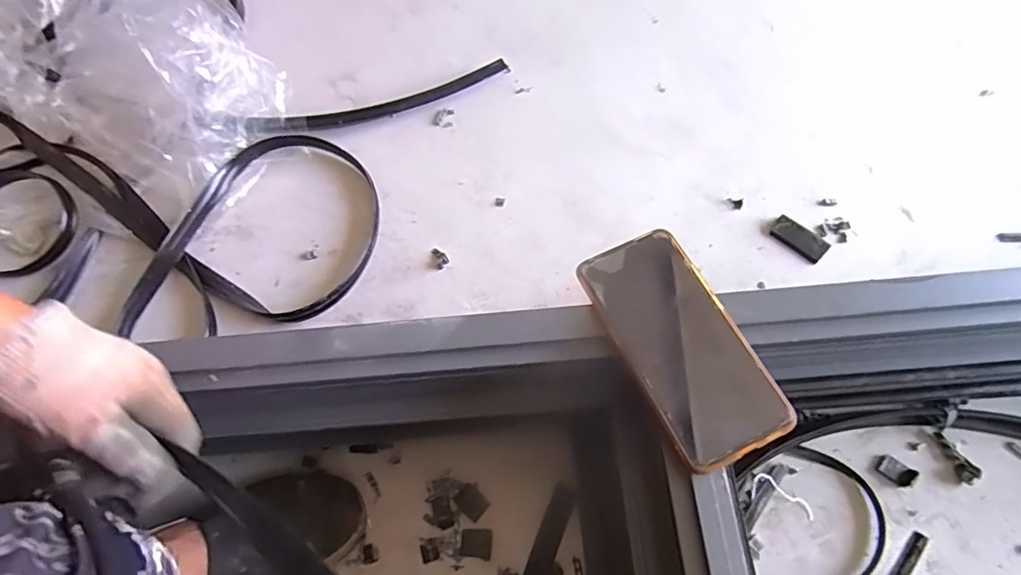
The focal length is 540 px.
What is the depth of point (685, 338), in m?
0.355
